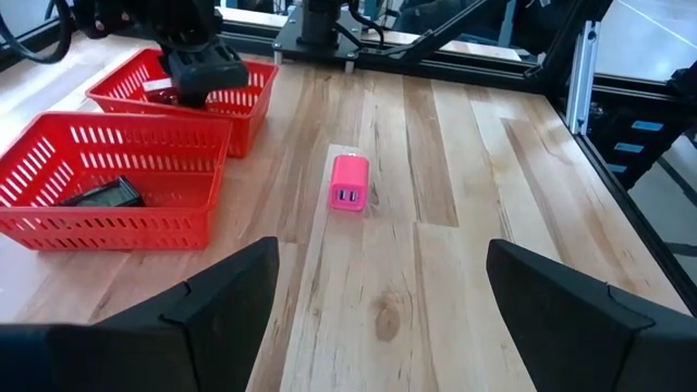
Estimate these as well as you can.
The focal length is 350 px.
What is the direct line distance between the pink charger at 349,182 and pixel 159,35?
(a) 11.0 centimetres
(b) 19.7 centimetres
b
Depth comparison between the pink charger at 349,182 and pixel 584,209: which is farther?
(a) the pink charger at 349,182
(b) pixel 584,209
b
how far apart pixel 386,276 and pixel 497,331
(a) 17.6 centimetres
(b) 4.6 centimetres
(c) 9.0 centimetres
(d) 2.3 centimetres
c
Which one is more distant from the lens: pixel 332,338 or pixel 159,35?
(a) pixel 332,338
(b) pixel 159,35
b
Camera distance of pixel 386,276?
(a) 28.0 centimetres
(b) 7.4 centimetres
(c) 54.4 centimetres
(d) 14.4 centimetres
a
